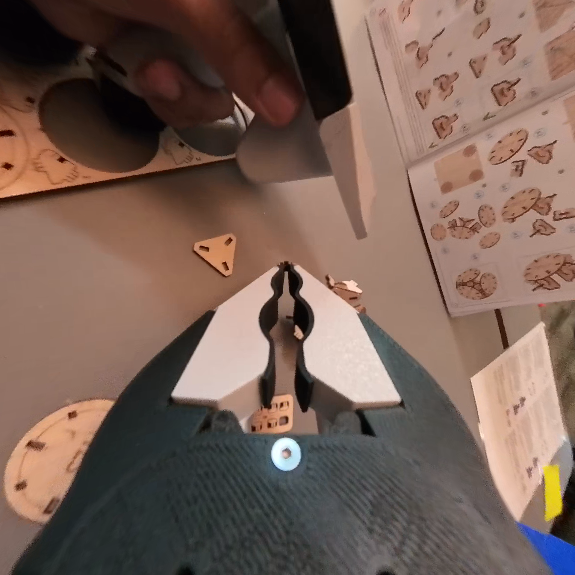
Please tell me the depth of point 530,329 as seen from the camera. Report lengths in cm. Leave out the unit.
41.9
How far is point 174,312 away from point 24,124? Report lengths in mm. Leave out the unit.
117
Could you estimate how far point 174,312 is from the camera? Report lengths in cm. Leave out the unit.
14.6
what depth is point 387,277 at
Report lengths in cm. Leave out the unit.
24.8
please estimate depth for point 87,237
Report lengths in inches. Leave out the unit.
5.1
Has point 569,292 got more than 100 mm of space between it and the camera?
Yes
